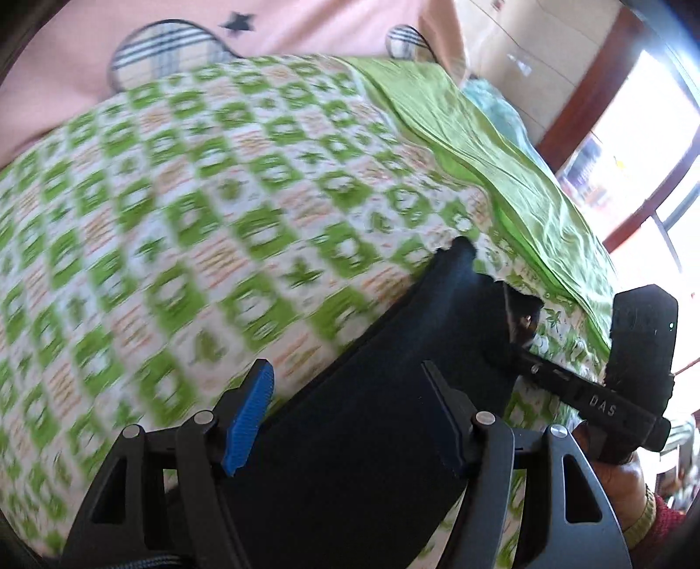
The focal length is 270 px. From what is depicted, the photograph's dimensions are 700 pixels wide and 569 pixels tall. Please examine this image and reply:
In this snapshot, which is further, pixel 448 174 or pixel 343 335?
pixel 448 174

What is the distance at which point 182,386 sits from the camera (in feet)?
0.453

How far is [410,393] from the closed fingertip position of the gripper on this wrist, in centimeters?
5.1

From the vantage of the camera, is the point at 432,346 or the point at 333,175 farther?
the point at 333,175

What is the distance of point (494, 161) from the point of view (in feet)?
1.155

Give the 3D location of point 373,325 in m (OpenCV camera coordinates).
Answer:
(0.019, 0.020, 0.174)

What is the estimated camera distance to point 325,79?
267 mm

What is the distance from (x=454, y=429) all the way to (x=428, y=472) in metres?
0.091

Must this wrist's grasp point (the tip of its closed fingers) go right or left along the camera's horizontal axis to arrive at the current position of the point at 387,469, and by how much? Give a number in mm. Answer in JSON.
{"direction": "right", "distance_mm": 25}

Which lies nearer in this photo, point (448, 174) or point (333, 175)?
point (333, 175)

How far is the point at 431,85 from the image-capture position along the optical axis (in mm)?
379

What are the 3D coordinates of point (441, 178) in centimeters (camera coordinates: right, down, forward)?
(10.7, -12.8, 26.5)

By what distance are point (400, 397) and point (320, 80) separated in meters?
0.358

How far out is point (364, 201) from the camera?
0.724 ft

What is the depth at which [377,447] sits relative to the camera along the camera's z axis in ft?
0.439

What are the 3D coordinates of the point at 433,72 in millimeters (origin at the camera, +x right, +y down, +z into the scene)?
(182, -451, 388)

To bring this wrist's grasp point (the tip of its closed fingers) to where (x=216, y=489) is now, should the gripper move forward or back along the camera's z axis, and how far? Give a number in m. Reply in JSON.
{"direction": "back", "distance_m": 0.085}

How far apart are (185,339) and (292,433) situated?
89 mm

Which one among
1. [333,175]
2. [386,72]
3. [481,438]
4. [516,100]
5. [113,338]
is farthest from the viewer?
[516,100]

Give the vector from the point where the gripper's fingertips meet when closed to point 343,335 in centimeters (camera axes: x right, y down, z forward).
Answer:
(0.0, -0.9, 3.9)

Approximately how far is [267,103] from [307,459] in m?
0.323

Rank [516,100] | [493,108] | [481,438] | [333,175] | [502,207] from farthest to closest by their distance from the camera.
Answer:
[516,100]
[493,108]
[502,207]
[333,175]
[481,438]

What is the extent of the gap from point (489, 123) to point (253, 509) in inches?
25.48

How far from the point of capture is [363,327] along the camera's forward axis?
17.4 centimetres

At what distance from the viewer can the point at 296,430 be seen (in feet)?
0.432

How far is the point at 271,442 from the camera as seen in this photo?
0.126 m

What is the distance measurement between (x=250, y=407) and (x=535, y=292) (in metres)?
0.281
